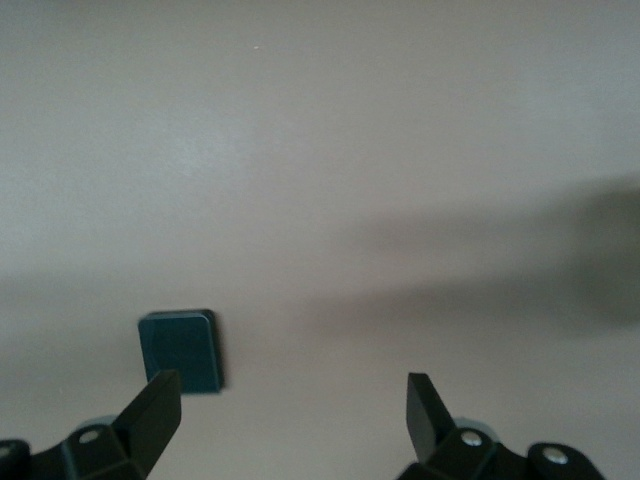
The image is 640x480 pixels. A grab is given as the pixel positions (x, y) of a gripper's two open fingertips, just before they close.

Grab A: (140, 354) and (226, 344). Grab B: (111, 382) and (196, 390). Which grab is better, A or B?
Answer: A

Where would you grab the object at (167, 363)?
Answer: [[139, 351], [227, 349]]

